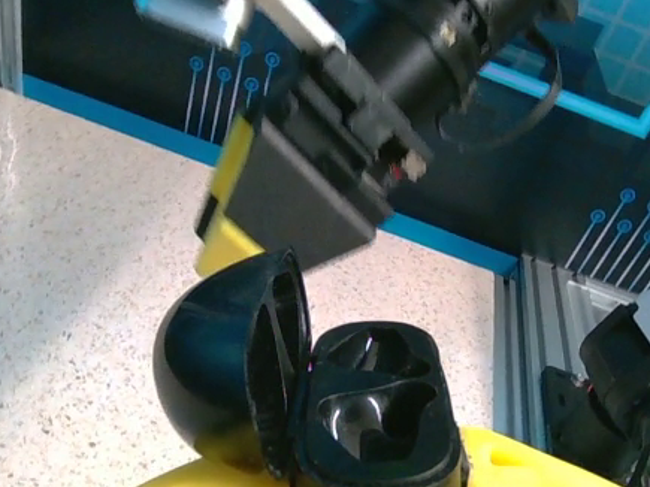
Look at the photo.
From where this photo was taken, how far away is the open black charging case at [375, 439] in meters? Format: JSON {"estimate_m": 0.08}
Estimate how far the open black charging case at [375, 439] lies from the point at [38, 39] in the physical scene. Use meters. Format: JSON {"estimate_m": 0.85}
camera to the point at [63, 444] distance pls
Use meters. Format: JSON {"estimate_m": 0.40}
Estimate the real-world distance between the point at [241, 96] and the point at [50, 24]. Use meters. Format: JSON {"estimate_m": 0.26}
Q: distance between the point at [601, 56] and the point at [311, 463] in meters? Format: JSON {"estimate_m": 0.66}
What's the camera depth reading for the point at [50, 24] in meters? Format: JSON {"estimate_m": 0.76}
